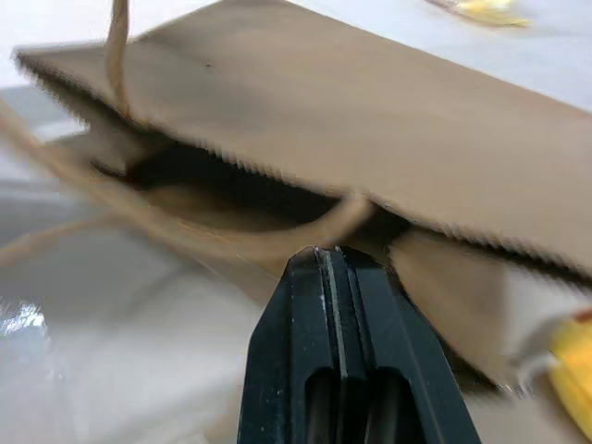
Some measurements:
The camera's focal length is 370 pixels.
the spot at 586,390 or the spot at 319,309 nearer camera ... the spot at 319,309
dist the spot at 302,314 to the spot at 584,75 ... 46.2 centimetres
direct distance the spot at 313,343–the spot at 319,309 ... 0.7 centimetres
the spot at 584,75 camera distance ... 37.1 centimetres
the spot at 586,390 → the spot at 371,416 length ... 10.7 centimetres
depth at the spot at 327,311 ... 6.5 centimetres
